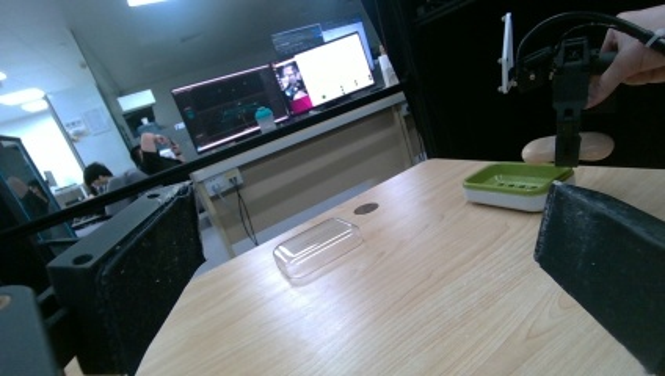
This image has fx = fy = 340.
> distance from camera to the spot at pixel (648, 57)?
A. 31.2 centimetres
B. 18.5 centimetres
A. 31.2 centimetres
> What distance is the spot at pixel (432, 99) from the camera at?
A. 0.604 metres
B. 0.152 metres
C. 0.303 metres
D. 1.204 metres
D. 1.204 metres
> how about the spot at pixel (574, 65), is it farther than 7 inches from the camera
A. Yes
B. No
A. Yes
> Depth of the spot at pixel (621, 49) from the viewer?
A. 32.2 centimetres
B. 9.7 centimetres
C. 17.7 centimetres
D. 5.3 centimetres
A. 32.2 centimetres
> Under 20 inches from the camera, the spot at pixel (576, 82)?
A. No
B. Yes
B. Yes
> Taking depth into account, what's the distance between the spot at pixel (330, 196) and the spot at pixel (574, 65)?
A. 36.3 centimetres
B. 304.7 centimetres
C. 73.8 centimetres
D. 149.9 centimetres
D. 149.9 centimetres
